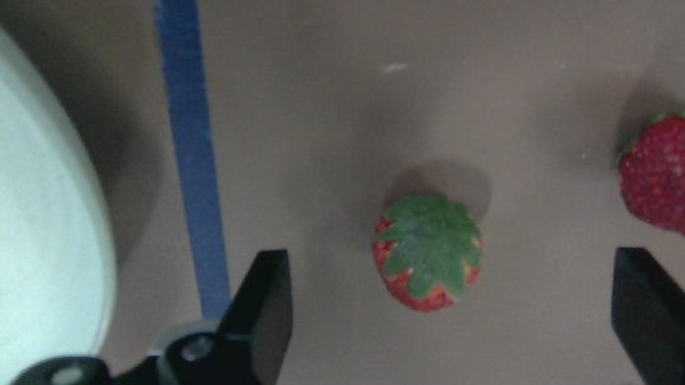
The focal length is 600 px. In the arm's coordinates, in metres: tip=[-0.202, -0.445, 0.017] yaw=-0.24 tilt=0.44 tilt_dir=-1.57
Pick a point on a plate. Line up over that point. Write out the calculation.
Plate: pixel (51, 266)
Where the gripper would land: (450, 270)
Gap right in the image ≈ -0.104 m
Gap up in the image ≈ 0.007 m
Image right, in the arm's axes = (cos(yaw), sin(yaw)) = (cos(-0.24), sin(-0.24)) = (0.971, -0.238)
Image up, in the arm's axes = (-sin(yaw), cos(yaw)) = (0.238, 0.971)
Move = gap right * image right + gap up * image up = -0.104 * (0.971, -0.238) + 0.007 * (0.238, 0.971) = (-0.099, 0.032) m
Target = tip + move = (-0.202, -0.445) + (-0.099, 0.032) = (-0.301, -0.413) m
Distance to move = sqrt((-0.099)^2 + 0.032^2) = 0.104 m
Lined up to begin with (within 0.02 m)? 0.104 >= 0.02, so no
